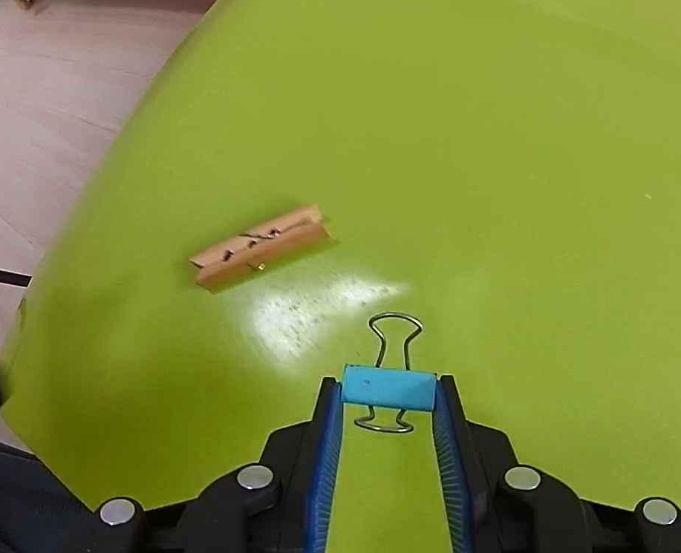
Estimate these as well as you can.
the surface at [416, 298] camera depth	17.8 centimetres
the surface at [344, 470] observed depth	16.4 centimetres
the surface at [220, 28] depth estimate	24.7 centimetres
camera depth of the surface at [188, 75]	23.9 centimetres
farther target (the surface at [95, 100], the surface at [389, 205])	The surface at [95, 100]
